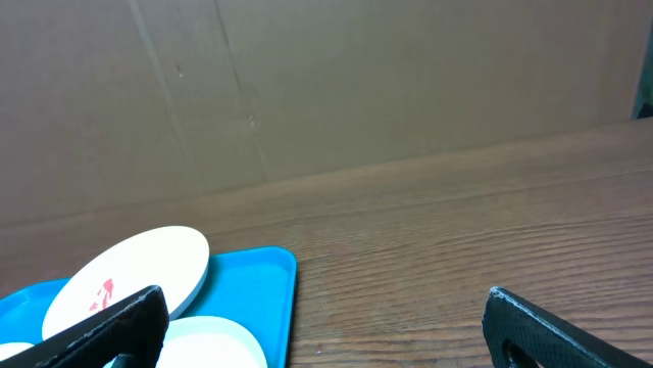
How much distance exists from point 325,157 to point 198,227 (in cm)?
25.8

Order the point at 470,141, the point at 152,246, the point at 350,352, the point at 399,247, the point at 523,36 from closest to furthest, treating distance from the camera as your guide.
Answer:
the point at 350,352, the point at 399,247, the point at 152,246, the point at 523,36, the point at 470,141

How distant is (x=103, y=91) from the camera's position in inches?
23.60

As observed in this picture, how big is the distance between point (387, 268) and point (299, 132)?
1.078ft

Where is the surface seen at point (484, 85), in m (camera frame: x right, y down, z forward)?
(0.272, -0.165, 0.557)

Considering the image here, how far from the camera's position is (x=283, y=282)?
377mm

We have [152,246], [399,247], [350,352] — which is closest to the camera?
[350,352]

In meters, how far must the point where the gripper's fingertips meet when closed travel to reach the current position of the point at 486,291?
0.276

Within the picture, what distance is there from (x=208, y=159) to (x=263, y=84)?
7.39 inches

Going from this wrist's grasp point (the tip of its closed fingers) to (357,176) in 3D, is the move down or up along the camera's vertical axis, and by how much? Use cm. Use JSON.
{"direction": "up", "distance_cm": 4.6}

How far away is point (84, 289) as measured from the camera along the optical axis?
0.406 metres

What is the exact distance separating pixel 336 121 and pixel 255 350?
1.356 ft

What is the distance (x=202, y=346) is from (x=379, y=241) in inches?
8.91

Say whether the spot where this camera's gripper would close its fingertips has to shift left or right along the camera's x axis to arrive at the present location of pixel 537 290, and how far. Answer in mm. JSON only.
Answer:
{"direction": "right", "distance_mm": 196}

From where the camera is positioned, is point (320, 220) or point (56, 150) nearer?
point (320, 220)

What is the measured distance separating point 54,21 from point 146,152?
0.254 meters

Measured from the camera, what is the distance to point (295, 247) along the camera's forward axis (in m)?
0.440

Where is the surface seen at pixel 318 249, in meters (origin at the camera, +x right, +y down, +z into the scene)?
(-0.006, 0.086, 0.425)

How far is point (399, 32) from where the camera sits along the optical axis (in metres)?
0.529

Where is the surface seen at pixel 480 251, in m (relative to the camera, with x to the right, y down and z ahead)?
(0.172, 0.076, 0.362)

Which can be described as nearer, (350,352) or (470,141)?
(350,352)

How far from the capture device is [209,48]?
55.7 centimetres

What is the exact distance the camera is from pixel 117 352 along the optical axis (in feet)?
0.243

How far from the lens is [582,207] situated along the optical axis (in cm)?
39.2

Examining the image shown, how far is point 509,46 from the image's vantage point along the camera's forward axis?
52.8cm

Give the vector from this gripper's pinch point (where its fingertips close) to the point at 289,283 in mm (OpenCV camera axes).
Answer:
(-37, 75, 265)

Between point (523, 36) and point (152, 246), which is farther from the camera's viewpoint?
point (523, 36)
